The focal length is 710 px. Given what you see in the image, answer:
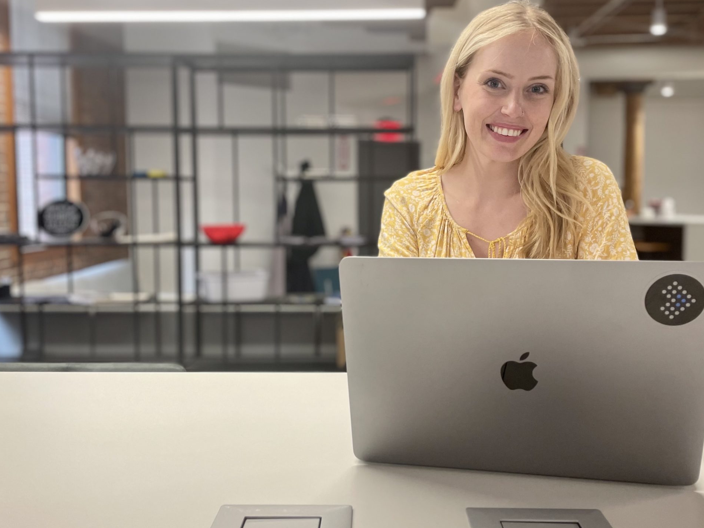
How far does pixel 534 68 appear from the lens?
1396 millimetres

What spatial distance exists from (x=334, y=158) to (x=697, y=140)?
6837mm

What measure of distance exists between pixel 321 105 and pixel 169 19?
440 cm

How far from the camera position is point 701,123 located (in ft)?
39.1

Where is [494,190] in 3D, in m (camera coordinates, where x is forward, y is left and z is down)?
(1.60, -0.32, -0.17)

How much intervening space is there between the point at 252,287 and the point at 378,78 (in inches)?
205

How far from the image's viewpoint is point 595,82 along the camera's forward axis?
1047 cm

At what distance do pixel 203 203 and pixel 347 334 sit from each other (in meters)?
7.59

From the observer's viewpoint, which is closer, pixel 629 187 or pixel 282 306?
pixel 282 306

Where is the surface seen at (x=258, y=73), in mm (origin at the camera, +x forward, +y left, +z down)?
(8611, 1131, -2305)

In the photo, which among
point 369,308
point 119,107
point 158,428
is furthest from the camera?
point 119,107

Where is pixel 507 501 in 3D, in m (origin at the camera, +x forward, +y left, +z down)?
(0.81, -0.18, 0.27)

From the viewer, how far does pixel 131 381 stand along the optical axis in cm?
130

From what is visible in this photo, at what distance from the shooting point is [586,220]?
1518 mm

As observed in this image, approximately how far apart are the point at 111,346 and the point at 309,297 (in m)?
1.42

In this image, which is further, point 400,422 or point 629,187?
point 629,187

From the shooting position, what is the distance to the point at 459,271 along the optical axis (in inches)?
30.9

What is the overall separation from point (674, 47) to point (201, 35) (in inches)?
220

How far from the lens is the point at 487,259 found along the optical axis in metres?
0.77

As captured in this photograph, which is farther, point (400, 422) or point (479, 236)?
point (479, 236)

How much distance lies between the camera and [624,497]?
818 millimetres

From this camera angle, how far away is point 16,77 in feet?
18.5

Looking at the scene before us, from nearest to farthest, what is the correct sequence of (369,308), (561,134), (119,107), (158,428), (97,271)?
(369,308), (158,428), (561,134), (97,271), (119,107)
